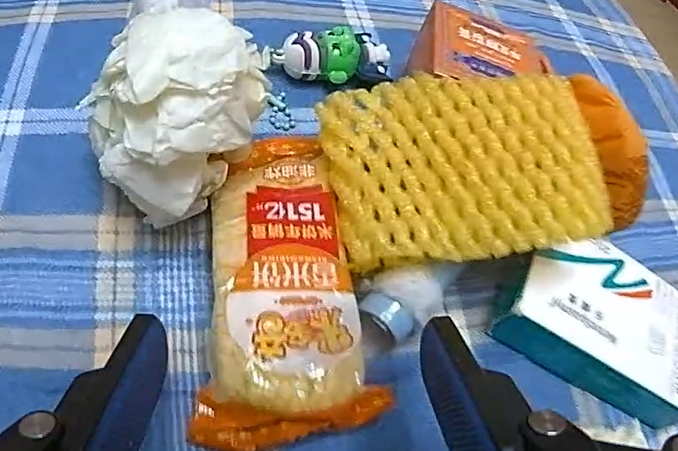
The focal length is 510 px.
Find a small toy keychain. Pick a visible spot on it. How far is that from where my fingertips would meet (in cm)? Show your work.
Where the fingertips would meet: at (298, 325), depth ≈ 13.1 cm
Small toy keychain: at (335, 56), depth ≈ 19.5 cm
Ahead = object depth - fingertip depth = 19.5 - 13.1 = 6.4 cm
Right of the fingertips ≈ 1.4 cm
Down from the fingertips ≈ -8.9 cm
Distance = √(ahead² + right² + down²) = √(6.4² + 1.4² + (-8.9)²) = 11.1 cm
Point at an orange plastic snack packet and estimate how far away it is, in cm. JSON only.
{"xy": [285, 331], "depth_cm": 12.2}
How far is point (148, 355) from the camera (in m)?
0.106
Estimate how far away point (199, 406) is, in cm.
11.8
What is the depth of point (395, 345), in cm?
14.8
